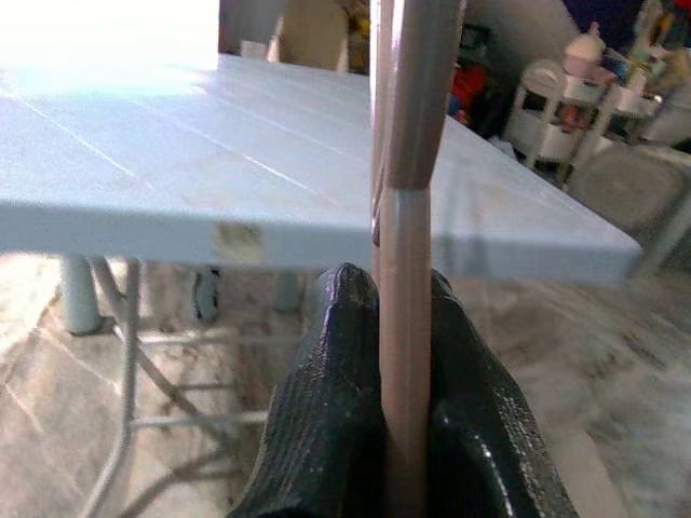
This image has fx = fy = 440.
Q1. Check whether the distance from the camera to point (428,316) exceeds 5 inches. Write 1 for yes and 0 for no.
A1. 0

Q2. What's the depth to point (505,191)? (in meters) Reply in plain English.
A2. In camera coordinates, point (505,191) has a depth of 0.449 meters.

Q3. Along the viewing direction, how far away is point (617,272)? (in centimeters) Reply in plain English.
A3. In camera coordinates, point (617,272) has a depth of 37.3 centimeters.

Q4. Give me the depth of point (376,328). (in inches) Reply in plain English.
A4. The distance between the lens and point (376,328) is 2.6 inches.

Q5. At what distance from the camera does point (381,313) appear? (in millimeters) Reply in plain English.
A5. Seen from the camera, point (381,313) lies at a depth of 61 millimeters.

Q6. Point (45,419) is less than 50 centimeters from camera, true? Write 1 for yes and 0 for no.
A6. 0

